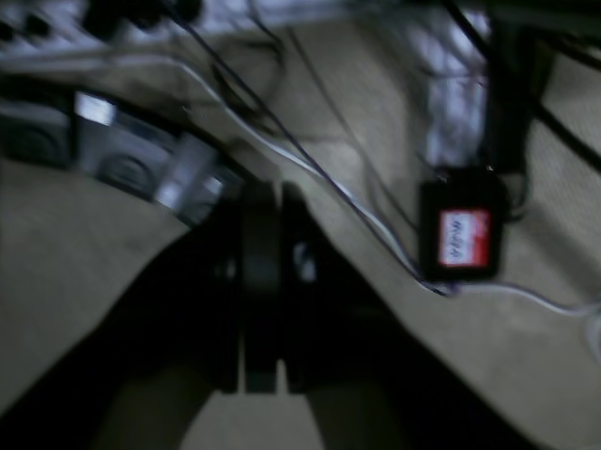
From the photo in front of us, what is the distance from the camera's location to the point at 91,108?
0.590 metres

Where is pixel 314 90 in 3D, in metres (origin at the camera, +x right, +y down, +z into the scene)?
(0.015, -0.168, 0.613)

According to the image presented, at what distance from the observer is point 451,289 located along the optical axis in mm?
701

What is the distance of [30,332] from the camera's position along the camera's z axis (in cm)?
77.6

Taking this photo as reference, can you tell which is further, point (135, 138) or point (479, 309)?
point (479, 309)

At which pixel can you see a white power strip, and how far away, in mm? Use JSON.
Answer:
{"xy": [45, 33], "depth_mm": 487}

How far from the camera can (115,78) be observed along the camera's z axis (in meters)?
0.600

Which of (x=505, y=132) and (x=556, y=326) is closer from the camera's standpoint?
(x=505, y=132)

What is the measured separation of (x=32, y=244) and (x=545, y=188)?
742 millimetres

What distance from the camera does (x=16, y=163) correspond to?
2.100 ft

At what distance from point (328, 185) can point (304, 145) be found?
0.216 ft

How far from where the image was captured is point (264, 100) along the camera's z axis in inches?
24.32

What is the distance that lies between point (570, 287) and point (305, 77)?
525mm

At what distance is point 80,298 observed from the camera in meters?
0.740

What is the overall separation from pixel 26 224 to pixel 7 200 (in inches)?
1.67

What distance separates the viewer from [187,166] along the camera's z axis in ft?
2.016

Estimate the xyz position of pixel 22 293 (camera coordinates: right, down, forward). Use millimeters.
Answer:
(-440, 109, 739)
